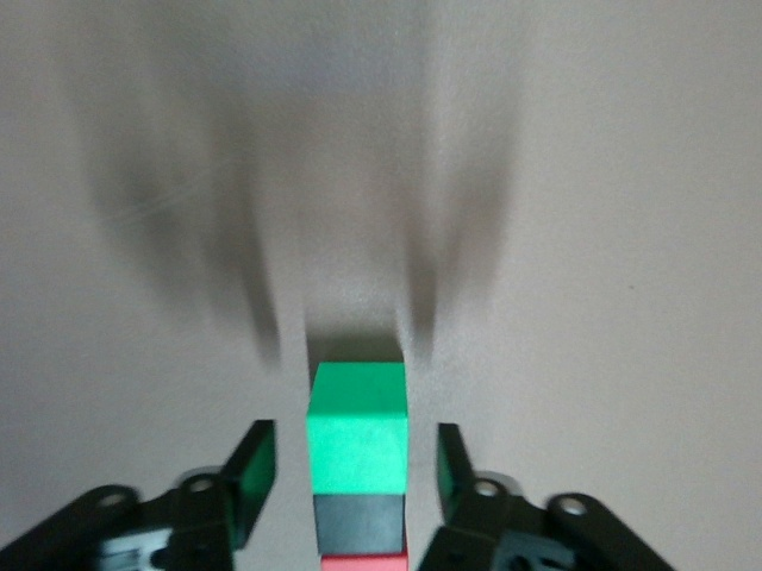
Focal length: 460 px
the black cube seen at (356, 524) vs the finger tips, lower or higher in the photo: lower
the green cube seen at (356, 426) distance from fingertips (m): 0.03
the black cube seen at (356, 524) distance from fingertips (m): 0.02
